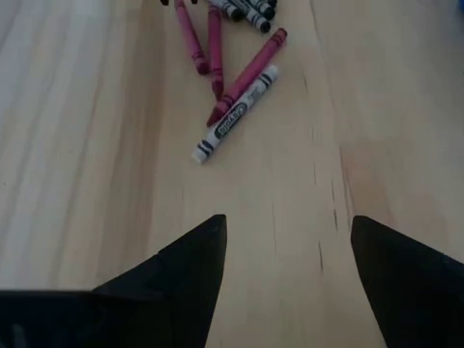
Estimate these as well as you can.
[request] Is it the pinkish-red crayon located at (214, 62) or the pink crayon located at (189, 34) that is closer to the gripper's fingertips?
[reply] The pinkish-red crayon.
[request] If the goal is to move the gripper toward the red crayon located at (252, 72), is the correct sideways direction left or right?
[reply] Left.
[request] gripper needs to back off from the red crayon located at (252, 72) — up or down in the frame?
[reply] Down.
